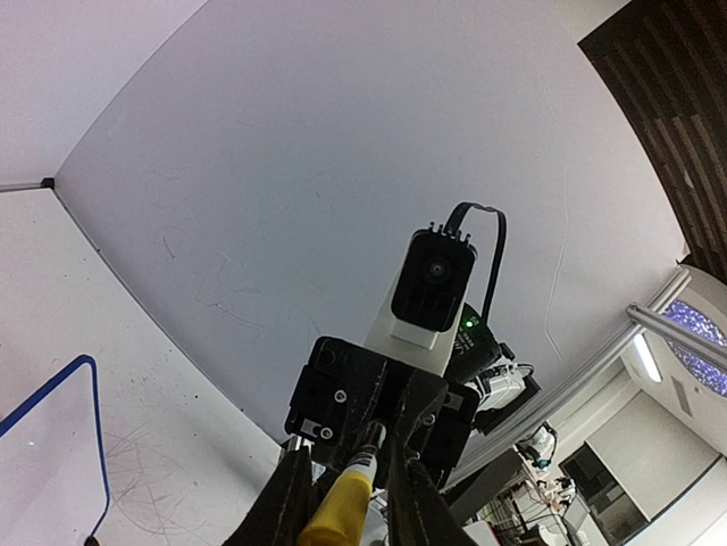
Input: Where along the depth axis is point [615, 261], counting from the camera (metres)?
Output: 0.669 m
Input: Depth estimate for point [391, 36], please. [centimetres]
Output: 59.1 cm
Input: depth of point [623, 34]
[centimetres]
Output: 142.4 cm
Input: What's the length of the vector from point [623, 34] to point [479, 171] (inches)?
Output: 69.2 in
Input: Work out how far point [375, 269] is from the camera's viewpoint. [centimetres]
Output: 67.7 cm
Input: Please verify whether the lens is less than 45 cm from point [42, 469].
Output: yes
